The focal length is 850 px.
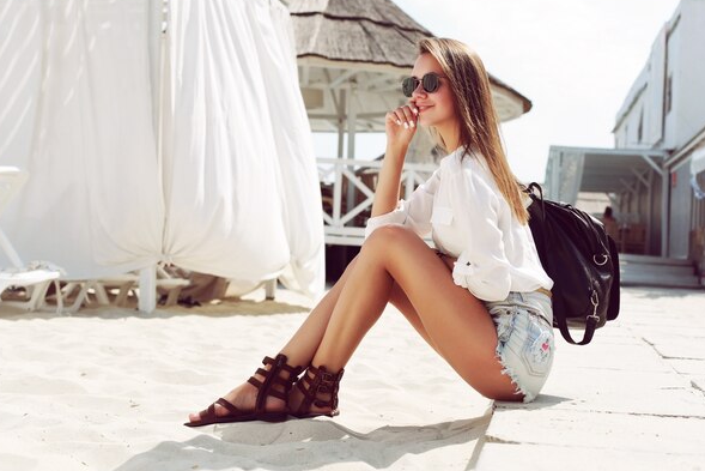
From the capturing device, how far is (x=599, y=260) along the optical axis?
8.98 feet

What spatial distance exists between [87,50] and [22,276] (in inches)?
71.4

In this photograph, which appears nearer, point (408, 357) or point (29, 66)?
point (408, 357)

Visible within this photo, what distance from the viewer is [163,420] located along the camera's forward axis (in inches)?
116

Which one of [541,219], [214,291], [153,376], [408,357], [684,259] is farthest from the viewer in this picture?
[684,259]

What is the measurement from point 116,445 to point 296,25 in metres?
9.65

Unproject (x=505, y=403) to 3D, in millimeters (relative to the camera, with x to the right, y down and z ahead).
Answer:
(472, 516, 2605)

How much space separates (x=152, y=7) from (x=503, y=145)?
4.31m

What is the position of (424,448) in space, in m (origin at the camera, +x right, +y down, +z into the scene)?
(0.22, 0.65, 2.57)

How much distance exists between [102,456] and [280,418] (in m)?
0.60

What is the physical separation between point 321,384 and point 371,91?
34.0 feet

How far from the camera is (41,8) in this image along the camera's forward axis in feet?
20.9

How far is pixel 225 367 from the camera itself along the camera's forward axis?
4140 mm

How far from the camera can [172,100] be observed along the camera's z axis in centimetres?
620

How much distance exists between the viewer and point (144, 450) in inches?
96.6

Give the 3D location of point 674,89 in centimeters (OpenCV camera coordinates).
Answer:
(655, -297, 1713)

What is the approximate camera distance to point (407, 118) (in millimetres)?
2874

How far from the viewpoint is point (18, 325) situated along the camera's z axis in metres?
5.18

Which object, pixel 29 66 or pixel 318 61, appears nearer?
pixel 29 66

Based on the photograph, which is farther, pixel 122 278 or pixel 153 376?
pixel 122 278

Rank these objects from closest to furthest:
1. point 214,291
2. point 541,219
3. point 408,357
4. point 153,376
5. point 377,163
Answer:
point 541,219, point 153,376, point 408,357, point 214,291, point 377,163

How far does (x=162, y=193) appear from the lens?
612 cm

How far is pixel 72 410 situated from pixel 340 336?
102cm
